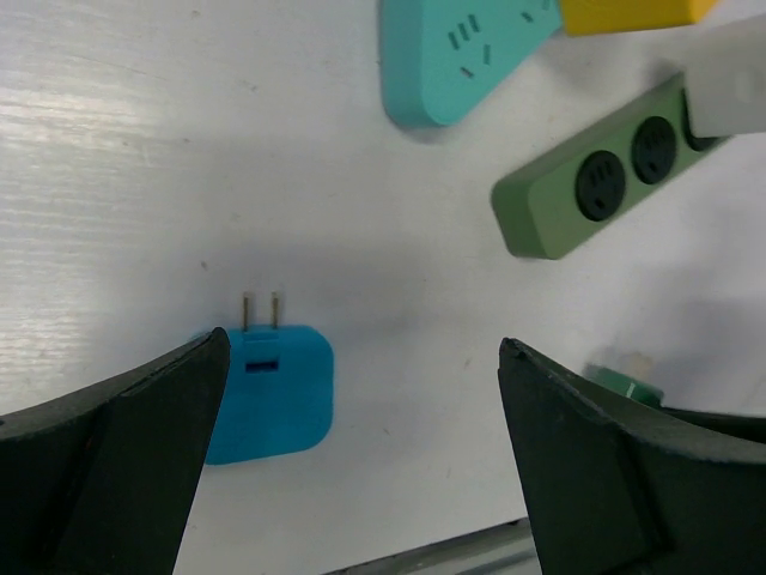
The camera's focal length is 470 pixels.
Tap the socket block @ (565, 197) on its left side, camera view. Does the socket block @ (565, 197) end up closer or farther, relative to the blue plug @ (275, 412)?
farther
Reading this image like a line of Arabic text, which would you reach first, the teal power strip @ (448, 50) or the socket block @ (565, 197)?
the socket block
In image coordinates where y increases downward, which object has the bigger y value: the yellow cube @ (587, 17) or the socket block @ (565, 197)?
the socket block
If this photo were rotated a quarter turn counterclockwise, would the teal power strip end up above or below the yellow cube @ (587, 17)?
below
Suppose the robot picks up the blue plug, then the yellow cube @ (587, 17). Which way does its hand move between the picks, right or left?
right
